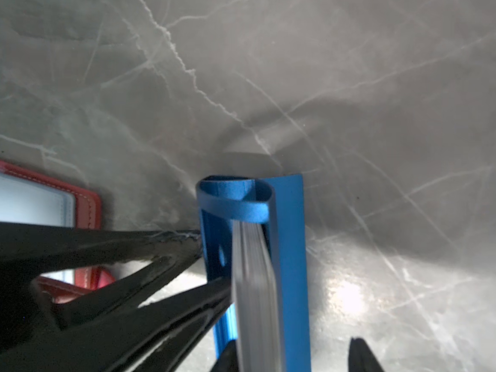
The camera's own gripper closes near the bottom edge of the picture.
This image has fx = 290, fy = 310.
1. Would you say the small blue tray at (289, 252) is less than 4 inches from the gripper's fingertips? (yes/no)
yes
